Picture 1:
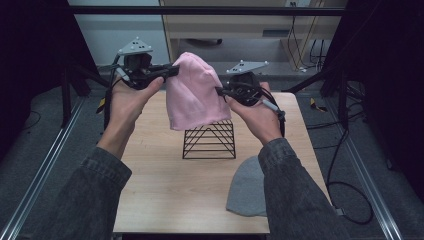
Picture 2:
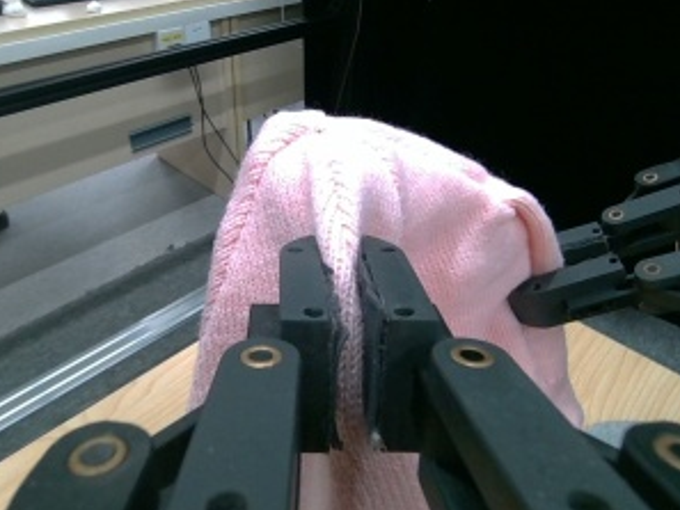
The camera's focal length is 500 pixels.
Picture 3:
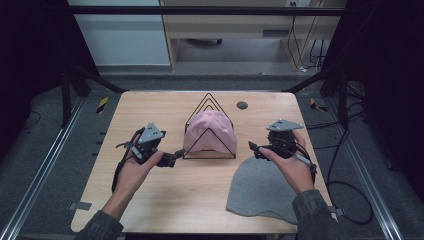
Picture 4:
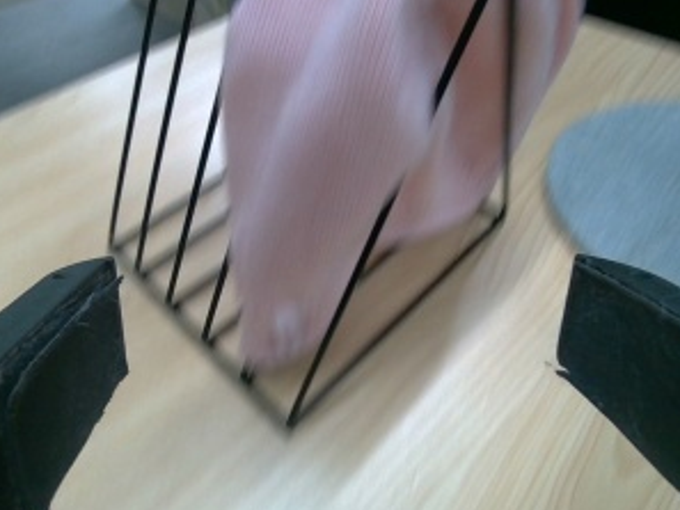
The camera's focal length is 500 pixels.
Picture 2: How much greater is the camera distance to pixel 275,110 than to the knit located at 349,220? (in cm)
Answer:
Around 166.0 cm, I think.
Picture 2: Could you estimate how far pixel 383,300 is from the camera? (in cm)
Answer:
Roughly 8.5 cm.
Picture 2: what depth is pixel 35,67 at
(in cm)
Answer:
Depth: 107.4 cm.
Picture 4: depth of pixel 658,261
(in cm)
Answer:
It's roughly 30.1 cm from the lens.
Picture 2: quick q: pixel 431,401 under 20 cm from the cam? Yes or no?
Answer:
yes
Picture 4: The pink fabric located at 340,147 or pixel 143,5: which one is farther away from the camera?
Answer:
Pixel 143,5 is farther.
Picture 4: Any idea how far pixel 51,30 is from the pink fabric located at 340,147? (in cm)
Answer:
Straight line: 196.7 cm.
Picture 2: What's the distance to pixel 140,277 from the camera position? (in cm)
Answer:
147.7 cm from the camera.
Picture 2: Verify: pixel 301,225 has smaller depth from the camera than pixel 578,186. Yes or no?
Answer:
yes
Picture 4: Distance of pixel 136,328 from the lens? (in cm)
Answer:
It's about 25.8 cm away.
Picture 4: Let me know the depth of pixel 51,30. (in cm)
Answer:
Its depth is about 164.2 cm.
